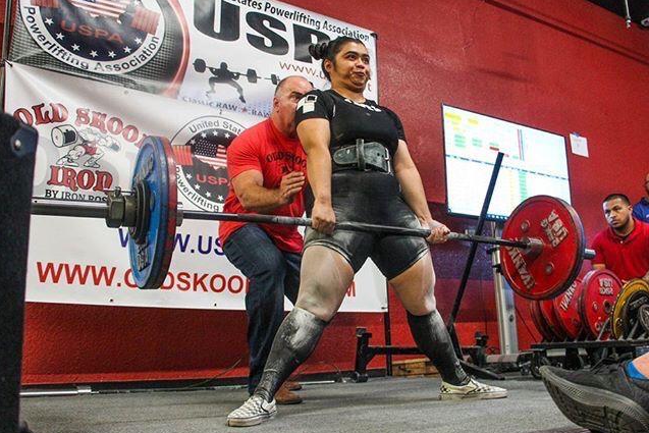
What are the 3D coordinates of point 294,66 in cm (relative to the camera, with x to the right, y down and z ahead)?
(-17, -85, 334)

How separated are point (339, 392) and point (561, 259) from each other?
1.10 m

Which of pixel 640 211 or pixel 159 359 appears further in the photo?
pixel 640 211

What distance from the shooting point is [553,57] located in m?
4.89

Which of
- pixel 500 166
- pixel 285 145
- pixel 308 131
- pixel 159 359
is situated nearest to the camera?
pixel 308 131

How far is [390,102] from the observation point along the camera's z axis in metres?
3.82

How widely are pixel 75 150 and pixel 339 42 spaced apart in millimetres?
1342

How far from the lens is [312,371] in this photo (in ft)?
10.7

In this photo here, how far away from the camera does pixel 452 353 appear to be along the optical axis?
2004mm

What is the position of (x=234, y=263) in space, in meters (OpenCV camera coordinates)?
(-0.33, 0.17, 2.18)

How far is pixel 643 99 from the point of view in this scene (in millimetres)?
5511

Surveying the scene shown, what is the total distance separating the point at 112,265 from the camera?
2645mm

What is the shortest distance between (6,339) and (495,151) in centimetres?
361

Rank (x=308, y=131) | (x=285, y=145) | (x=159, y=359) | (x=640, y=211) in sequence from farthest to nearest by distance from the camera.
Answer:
(x=640, y=211)
(x=159, y=359)
(x=285, y=145)
(x=308, y=131)

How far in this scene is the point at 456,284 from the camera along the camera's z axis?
3.90 meters

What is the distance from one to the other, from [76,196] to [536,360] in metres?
2.38

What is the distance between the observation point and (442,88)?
4.13m

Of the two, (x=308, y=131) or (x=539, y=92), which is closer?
(x=308, y=131)

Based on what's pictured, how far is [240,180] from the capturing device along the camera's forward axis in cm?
216

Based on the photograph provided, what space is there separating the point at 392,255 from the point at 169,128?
152cm

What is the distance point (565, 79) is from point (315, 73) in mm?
2624

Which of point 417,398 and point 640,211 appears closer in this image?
point 417,398

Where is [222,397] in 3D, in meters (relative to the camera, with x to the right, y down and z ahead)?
(-0.43, 0.76, 2.47)
